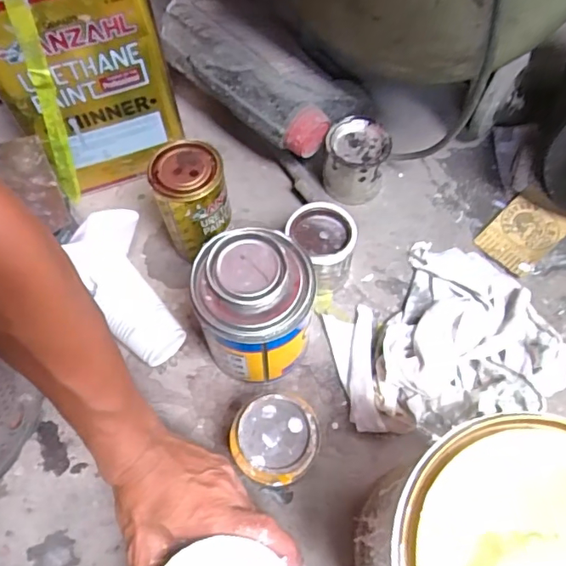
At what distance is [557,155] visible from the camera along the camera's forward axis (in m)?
0.526

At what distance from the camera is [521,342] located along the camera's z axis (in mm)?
517

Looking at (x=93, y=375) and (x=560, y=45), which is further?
(x=560, y=45)

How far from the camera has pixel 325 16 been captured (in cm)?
48.8

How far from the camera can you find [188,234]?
0.510 metres

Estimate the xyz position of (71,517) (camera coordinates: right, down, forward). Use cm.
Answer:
(-19.2, 21.4, 46.0)

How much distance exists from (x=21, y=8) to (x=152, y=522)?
0.414 meters

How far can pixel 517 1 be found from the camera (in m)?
0.385

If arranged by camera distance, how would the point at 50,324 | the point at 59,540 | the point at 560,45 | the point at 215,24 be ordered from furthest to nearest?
the point at 560,45, the point at 215,24, the point at 59,540, the point at 50,324

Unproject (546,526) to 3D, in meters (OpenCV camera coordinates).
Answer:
(0.142, 0.132, 0.274)

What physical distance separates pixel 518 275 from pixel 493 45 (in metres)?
0.259

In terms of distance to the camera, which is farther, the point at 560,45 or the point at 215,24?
the point at 560,45

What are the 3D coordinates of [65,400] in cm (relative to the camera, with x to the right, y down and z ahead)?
(-14.0, 7.6, 32.5)

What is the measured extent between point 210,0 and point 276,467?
1.793 feet

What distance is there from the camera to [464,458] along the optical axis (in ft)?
0.938

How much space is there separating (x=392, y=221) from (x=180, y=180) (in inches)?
10.41

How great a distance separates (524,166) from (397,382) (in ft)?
1.127

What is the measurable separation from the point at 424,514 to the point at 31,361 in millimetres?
242

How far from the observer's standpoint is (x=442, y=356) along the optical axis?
0.495 metres

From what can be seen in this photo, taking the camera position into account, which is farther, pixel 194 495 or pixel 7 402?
pixel 7 402

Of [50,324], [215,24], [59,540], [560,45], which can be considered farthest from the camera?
[560,45]

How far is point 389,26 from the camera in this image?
45.1cm

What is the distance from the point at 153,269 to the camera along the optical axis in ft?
1.886
